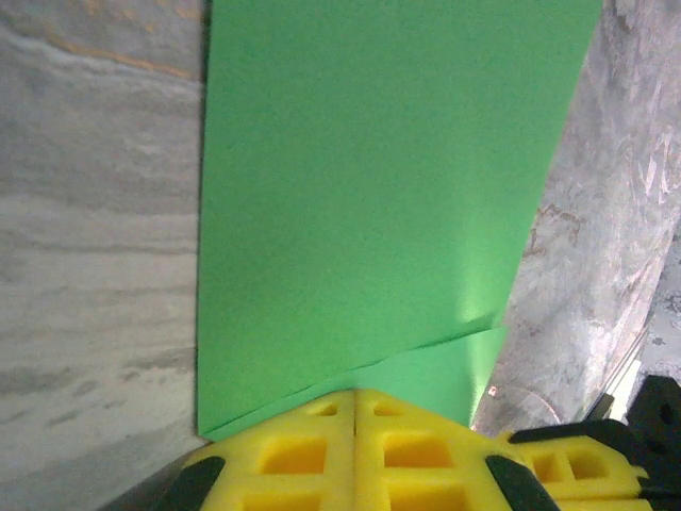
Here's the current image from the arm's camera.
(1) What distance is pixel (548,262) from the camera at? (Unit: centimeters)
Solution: Approx. 16.8 centimeters.
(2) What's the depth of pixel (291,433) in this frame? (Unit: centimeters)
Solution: Approx. 7.1 centimeters.
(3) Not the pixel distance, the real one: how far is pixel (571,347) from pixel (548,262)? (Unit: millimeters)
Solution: Approx. 104 millimeters.
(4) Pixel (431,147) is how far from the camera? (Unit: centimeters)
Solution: Approx. 8.6 centimeters.
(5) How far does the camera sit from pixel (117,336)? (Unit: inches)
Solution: Approx. 2.1 inches.
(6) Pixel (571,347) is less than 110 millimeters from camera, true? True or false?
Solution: False.
